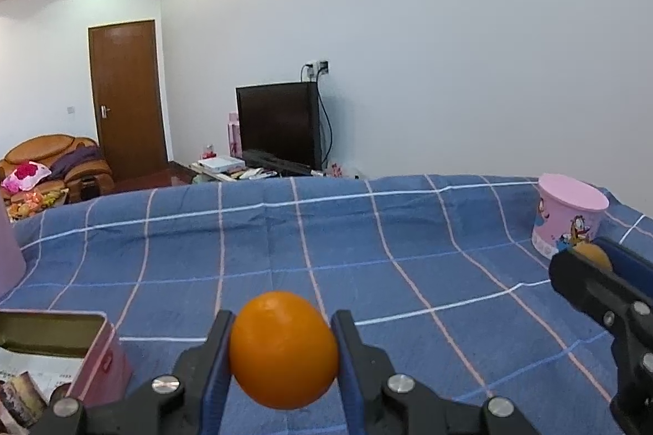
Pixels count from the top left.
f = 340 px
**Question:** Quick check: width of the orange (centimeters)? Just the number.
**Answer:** 3.2

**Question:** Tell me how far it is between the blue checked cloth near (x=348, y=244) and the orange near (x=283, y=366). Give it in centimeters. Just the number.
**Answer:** 28.6

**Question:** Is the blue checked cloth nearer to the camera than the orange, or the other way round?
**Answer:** orange

